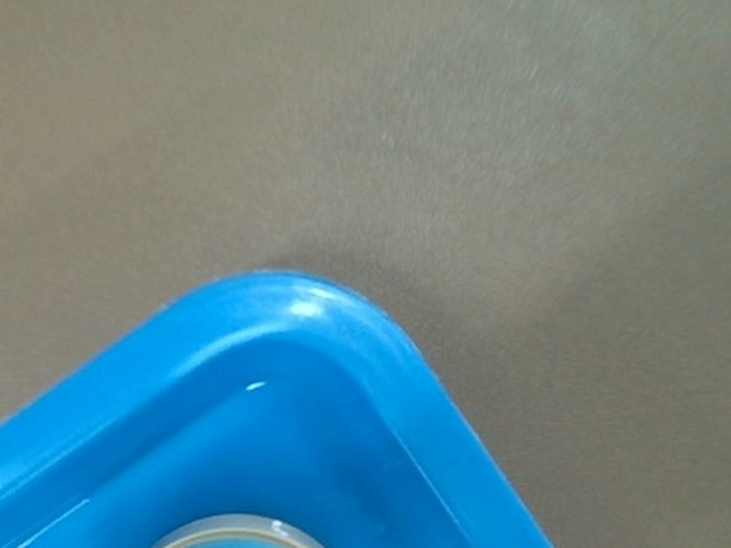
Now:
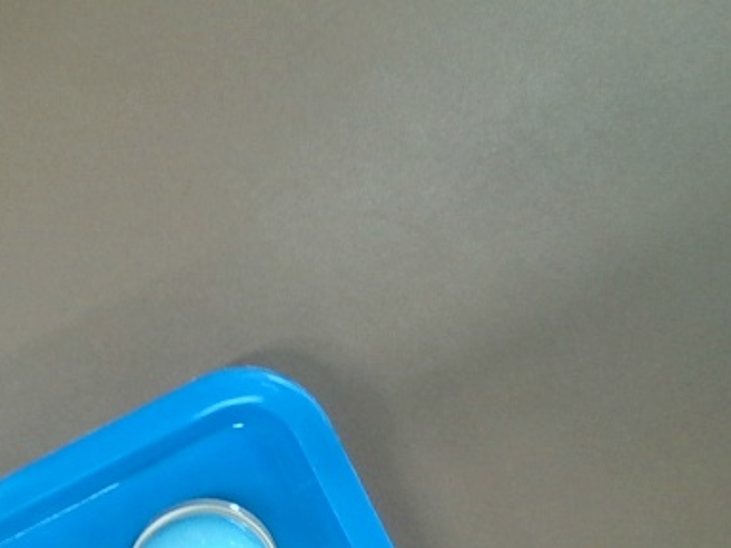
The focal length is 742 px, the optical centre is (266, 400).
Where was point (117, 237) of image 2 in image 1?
[17, 99]
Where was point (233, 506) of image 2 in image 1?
[270, 524]
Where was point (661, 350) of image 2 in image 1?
out of view
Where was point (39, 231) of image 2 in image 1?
out of view
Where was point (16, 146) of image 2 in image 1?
out of view
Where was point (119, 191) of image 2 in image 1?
[9, 23]
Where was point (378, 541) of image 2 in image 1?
out of view
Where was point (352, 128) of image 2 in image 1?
out of view
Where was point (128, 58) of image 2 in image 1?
out of view
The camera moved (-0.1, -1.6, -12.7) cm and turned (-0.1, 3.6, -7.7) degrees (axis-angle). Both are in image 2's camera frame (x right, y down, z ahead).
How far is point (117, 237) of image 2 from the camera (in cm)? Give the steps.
Same point in image 1: (17, 99)
Lens distortion: small
Without the rotation = (17, 99) rotated by (0.1, -3.6, 7.7) degrees = (8, 56)
Disparity in y = 56 − 237 = -181 px
Pixels from centre = 56 − 400 = -344 px
Depth = (focal length × move down − pixels from centre × move ahead) ÷ disparity = (742 × (-1.6) − (-344) × (-12.7)) ÷ (-181) = (-1187.2 − 4368.8) ÷ (-181) = -5556 ÷ (-181) = 30.7 cm
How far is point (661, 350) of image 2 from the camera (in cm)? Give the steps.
Same point in image 1: out of view, so can't triangulate
Depth ≈ 31.6 cm
